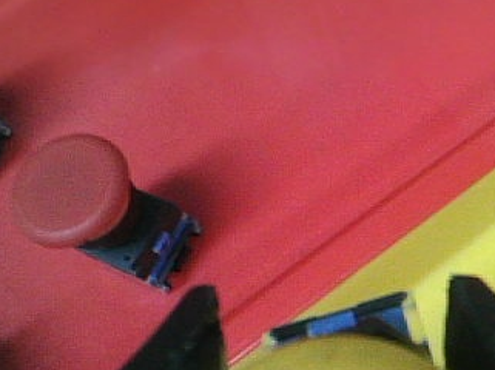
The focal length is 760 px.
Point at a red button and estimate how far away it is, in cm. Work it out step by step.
Pixel: (71, 198)
Endpoints: (13, 190), (131, 190)
Size in pixels = 131 - 13 = 118 px
True size ≈ 3.8 cm
Depth = focal length * true size / size in pixels = 760 * 3.8 / 118 = 24.5 cm
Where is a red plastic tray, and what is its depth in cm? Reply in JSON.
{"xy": [330, 19], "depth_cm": 34.4}
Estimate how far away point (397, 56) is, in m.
0.331
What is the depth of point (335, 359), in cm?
8.5
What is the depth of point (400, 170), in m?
0.307
